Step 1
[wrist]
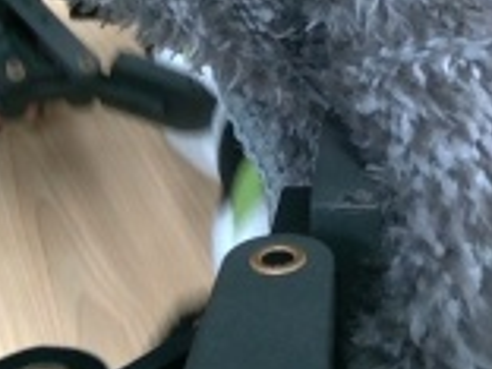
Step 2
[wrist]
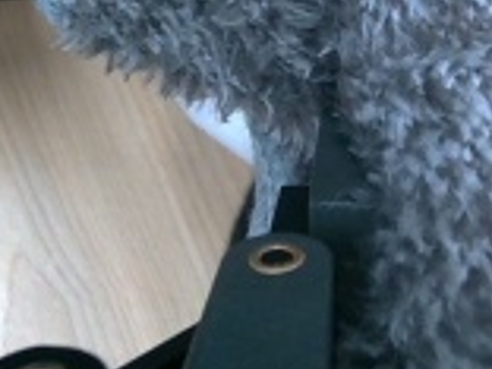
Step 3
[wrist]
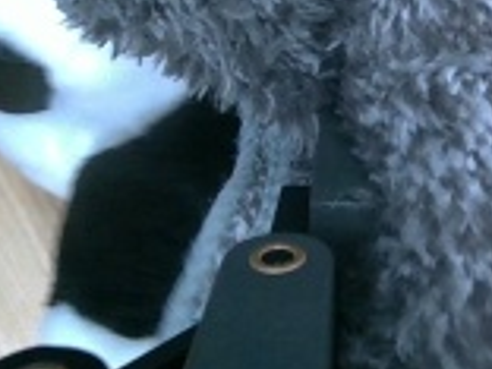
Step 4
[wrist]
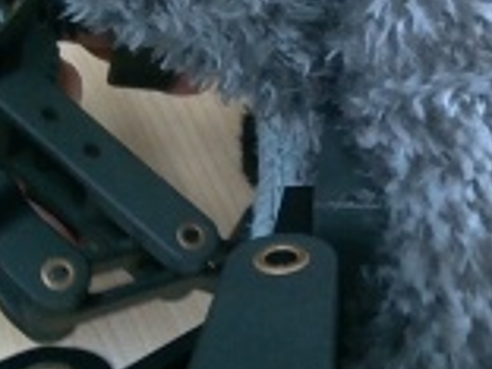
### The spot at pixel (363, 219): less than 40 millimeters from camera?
no

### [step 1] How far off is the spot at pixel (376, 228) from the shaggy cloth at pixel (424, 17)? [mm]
26 millimeters

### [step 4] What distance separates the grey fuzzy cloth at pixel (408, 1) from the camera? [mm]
82 millimeters

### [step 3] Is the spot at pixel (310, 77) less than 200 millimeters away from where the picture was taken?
yes

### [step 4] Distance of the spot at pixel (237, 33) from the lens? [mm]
96 millimeters

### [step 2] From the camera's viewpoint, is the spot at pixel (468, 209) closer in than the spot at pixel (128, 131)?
yes

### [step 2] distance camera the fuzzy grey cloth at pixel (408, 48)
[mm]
81 millimeters

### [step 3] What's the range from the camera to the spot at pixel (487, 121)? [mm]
75 millimeters

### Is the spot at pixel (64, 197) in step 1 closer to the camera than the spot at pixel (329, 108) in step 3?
no

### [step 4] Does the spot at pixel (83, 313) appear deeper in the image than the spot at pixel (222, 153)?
no

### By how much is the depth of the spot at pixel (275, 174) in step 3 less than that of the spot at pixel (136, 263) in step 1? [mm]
207 millimeters

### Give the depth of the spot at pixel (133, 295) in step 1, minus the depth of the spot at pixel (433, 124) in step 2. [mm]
233 millimeters

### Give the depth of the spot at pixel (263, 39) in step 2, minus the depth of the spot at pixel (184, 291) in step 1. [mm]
-206 millimeters

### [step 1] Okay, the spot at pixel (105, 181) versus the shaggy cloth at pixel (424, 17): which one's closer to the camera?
the shaggy cloth at pixel (424, 17)

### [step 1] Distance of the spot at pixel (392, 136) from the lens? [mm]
79 millimeters

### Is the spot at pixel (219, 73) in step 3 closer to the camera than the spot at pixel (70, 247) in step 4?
yes

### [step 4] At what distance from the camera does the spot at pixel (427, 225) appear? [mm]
74 millimeters

